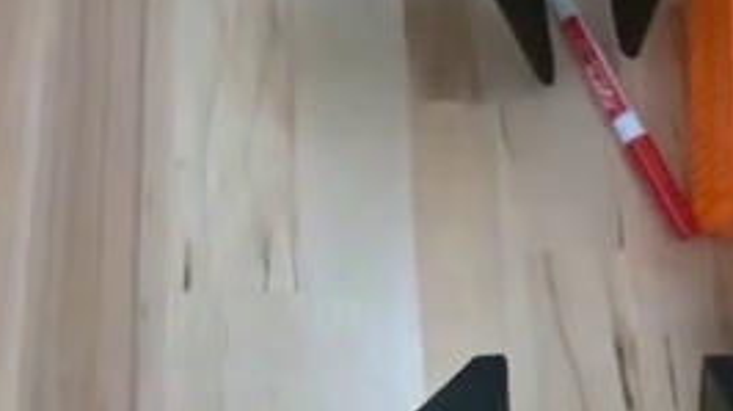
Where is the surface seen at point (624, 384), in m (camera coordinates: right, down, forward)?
(0.100, 0.069, 0.334)

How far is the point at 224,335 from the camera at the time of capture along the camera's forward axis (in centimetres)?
31.7

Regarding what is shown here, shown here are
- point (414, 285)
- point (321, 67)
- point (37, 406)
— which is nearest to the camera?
point (37, 406)

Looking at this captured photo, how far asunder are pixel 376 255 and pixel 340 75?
0.073 meters

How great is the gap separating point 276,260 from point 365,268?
3.2cm

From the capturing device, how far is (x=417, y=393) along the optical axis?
32.1cm

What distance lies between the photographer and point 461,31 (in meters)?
0.374

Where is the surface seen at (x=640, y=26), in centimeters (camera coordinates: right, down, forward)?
(11.5, -7.5, 36.5)

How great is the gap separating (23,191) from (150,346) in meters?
0.067

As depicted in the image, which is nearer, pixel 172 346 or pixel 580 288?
pixel 172 346

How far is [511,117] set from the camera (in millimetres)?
364

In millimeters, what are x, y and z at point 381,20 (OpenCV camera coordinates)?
(8, -75, 369)

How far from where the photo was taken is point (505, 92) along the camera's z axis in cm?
36.8

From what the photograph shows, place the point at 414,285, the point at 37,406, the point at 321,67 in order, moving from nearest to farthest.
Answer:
the point at 37,406 < the point at 414,285 < the point at 321,67

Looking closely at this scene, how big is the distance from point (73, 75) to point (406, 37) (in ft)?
0.408

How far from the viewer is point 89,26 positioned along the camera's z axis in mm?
346

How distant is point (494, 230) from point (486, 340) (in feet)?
0.144

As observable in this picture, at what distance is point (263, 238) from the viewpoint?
331mm

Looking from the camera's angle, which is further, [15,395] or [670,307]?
[670,307]

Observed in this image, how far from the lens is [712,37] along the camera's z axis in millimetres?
354

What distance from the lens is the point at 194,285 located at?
1.055 ft
